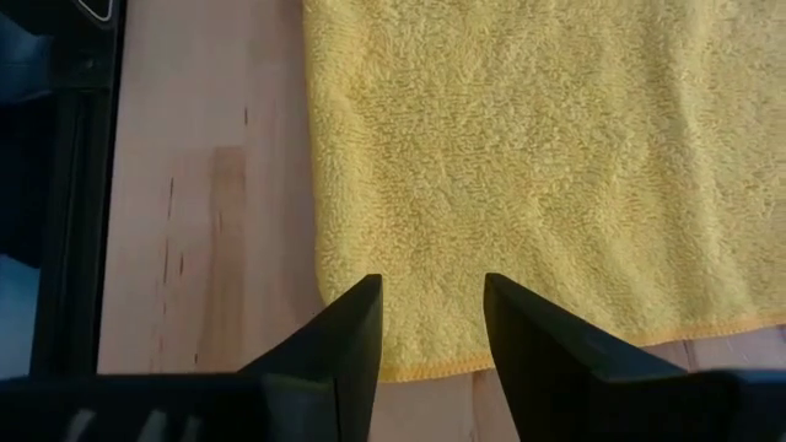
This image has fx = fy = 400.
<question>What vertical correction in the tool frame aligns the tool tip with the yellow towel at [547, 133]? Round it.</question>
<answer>0.03 m up</answer>
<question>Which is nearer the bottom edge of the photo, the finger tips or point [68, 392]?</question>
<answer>point [68, 392]</answer>
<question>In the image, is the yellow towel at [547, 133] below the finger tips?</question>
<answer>no</answer>
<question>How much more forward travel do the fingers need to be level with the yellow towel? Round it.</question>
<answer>0.07 m</answer>
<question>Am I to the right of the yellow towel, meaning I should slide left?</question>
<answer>no</answer>
